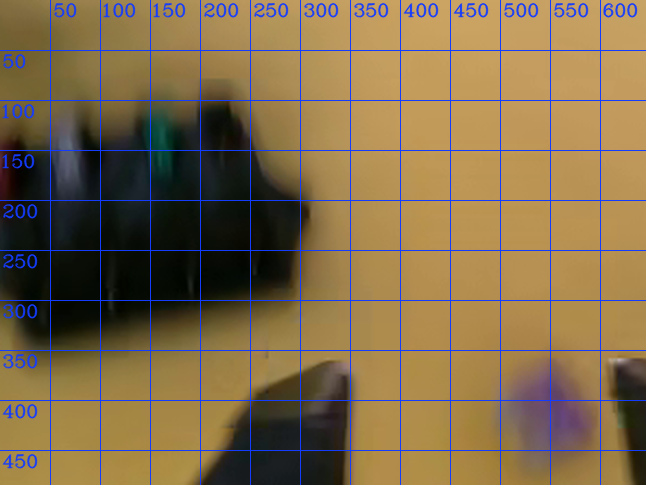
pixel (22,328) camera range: 20.8 centimeters.
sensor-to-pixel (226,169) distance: 21.1 centimeters.
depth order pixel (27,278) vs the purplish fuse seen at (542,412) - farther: Pixel (27,278).
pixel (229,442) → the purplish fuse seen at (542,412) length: 11.4 centimeters.
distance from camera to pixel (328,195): 23.3 centimeters.
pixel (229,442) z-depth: 7.4 centimeters.
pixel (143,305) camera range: 20.8 centimeters.
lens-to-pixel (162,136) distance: 21.3 centimeters.
